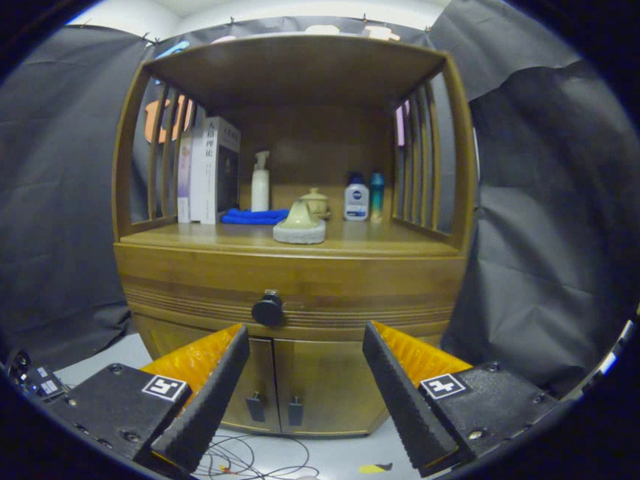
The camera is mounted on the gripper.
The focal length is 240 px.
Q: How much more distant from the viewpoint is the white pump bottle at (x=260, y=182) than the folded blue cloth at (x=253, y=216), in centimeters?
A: 7.9 centimetres
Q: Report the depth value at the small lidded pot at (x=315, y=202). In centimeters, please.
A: 55.6 centimetres
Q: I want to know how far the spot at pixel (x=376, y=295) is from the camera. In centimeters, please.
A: 30.7 centimetres
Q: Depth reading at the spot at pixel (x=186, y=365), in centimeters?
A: 8.7 centimetres
